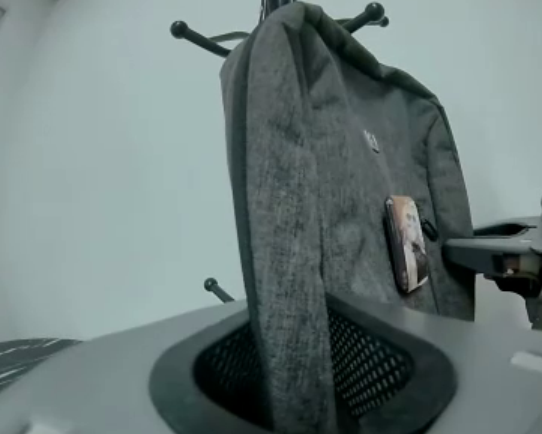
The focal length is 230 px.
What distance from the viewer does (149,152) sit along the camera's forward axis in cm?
57.3

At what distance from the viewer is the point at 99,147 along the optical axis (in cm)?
63.3

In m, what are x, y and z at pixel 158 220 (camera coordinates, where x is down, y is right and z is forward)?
(0.012, -0.288, 0.559)

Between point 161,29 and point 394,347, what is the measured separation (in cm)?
96.3

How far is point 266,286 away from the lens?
0.302 feet

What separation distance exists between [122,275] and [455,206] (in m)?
0.76

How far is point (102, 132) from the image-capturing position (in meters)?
0.63

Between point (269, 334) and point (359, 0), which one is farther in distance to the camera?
point (359, 0)

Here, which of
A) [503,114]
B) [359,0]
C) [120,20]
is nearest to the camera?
[503,114]

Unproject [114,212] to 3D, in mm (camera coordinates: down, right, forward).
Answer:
(-3, -453, 601)

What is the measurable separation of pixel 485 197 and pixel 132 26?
1.29 meters

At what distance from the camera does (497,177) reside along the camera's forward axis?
0.39 meters

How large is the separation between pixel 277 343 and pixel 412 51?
0.69 m

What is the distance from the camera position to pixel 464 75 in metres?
0.40

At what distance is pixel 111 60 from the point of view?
65.1cm

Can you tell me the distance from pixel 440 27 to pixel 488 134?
34.6 centimetres

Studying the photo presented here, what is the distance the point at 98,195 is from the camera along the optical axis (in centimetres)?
62.5

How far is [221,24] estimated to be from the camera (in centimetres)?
53.3

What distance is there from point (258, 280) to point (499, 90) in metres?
0.76

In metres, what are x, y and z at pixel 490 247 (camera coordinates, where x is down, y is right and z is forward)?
(0.036, 0.209, 0.162)

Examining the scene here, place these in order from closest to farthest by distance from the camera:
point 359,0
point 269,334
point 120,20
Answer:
point 269,334 < point 359,0 < point 120,20

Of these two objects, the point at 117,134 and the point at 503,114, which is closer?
the point at 503,114

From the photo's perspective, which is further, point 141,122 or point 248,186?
point 141,122
